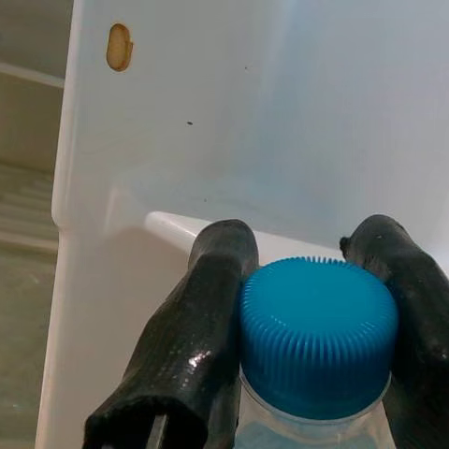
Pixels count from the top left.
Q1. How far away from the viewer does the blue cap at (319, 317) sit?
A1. Looks like 6.4 centimeters.

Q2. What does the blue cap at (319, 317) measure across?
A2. It measures about 2.6 centimeters.

